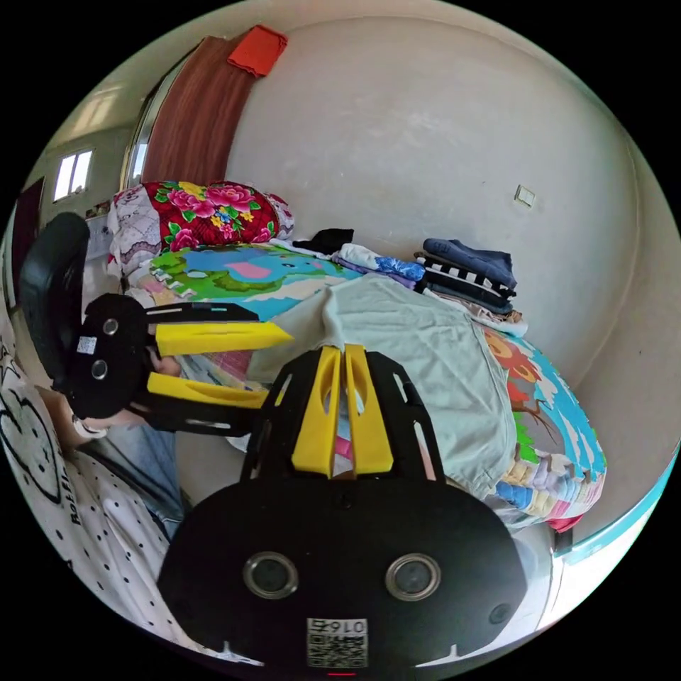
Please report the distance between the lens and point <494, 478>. 202 mm
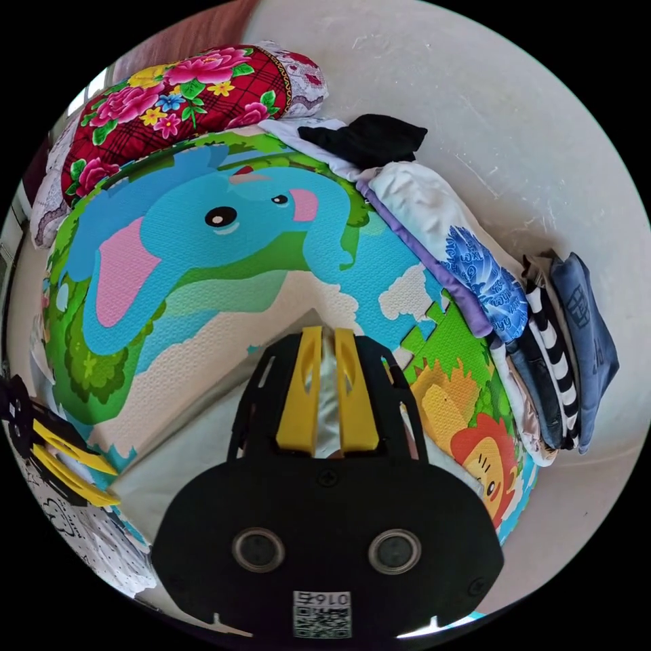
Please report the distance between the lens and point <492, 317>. 247 mm
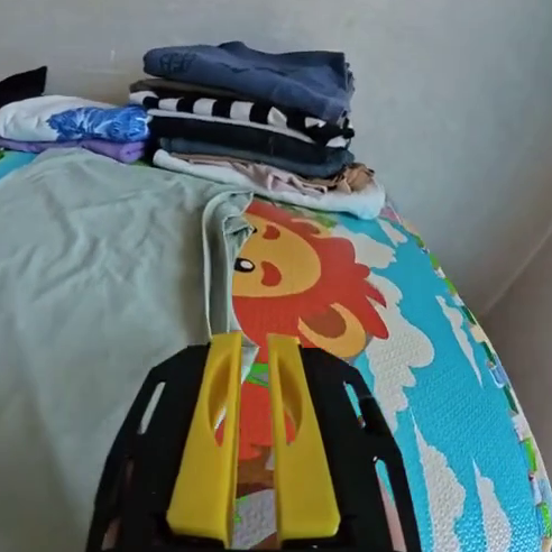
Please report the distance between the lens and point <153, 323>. 337 mm
